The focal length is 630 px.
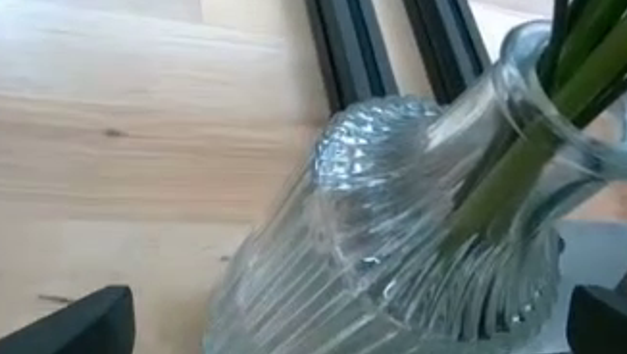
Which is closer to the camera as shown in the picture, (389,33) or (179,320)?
(179,320)

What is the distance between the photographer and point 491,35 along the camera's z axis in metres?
0.335

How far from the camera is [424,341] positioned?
12.0 cm

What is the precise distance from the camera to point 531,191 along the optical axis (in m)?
0.108

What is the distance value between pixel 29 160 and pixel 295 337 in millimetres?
107

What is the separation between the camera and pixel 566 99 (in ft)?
0.338

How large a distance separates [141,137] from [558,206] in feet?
0.480

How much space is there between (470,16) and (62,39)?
0.183 metres

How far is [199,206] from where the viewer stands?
0.209 metres

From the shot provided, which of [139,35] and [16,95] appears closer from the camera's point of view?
[16,95]

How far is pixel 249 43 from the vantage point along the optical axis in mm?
259

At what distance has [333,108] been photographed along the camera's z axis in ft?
0.838

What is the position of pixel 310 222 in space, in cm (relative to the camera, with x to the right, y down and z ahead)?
(-0.1, 0.9, 12.6)

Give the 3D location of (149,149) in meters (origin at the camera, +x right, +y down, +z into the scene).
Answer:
(-0.056, -0.009, 0.213)

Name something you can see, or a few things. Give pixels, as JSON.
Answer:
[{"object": "ribbed glass vase", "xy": [370, 272]}]

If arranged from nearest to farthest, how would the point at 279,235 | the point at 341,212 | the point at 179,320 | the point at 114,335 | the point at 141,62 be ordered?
the point at 114,335, the point at 341,212, the point at 279,235, the point at 179,320, the point at 141,62

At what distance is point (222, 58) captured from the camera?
0.248 m

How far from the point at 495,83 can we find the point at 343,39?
0.508 ft
